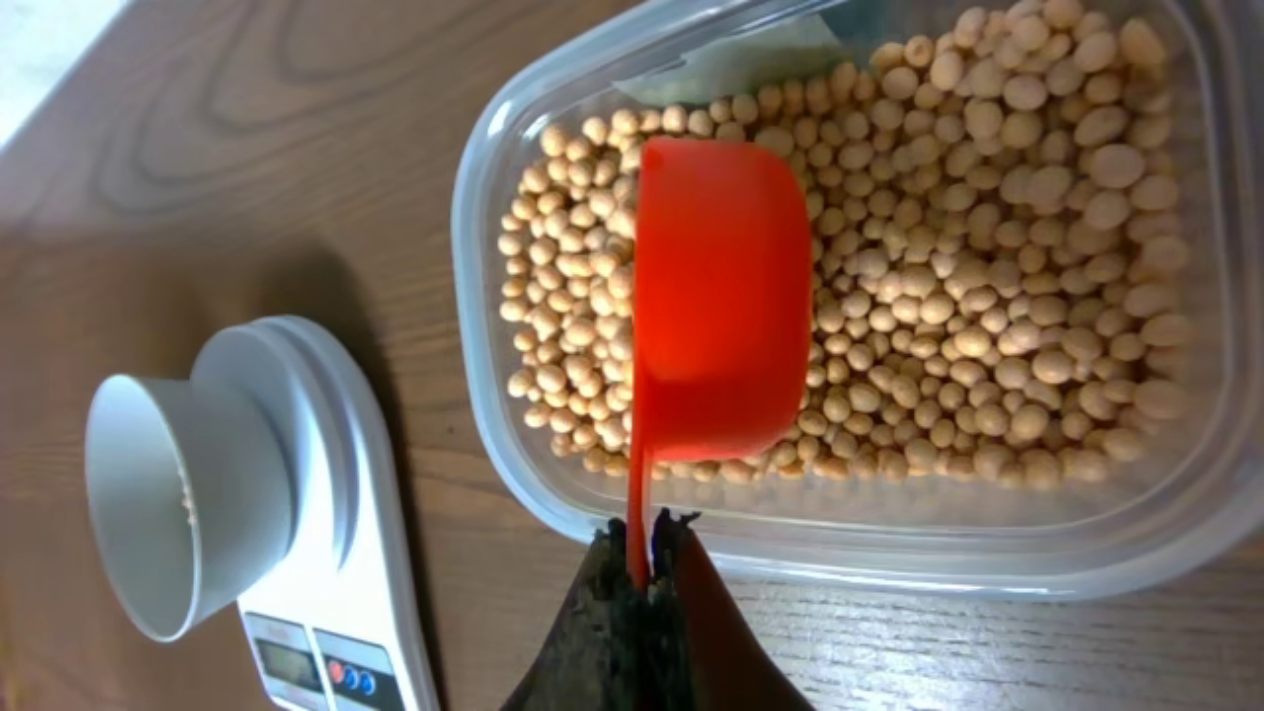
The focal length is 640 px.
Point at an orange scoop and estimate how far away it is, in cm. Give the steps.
Position in the image: (721, 297)
Edge pixels: (634, 362), (804, 367)
Apparent span = √((804 - 634)² + (367 - 362)²) = 170 px
Real span ≈ 2.9 cm
Depth = focal length · real span / apparent span = 640 · 2.9 / 170 = 10.9 cm
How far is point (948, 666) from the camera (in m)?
0.177
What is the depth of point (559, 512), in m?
0.156
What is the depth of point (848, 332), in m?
0.146
